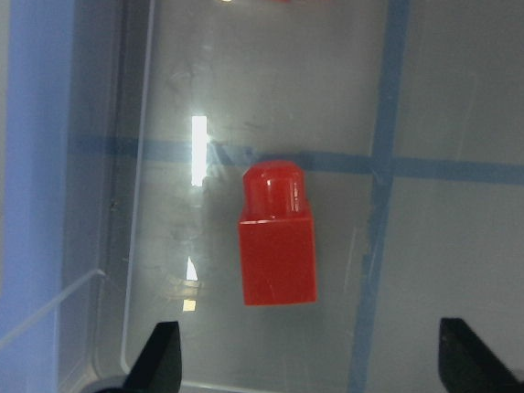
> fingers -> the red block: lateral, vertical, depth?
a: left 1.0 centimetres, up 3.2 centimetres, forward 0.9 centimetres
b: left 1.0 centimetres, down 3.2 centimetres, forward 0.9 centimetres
a: left 1.0 centimetres, up 3.2 centimetres, forward 0.9 centimetres
